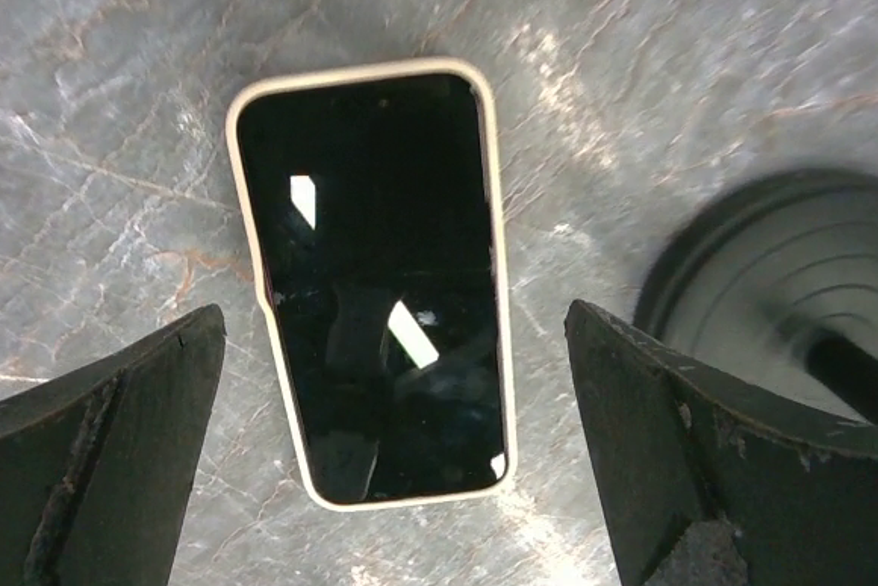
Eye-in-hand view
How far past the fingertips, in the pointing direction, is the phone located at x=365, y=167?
Estimated 1.7 inches.
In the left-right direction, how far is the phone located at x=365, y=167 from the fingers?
Best guess: 0.3 inches left.
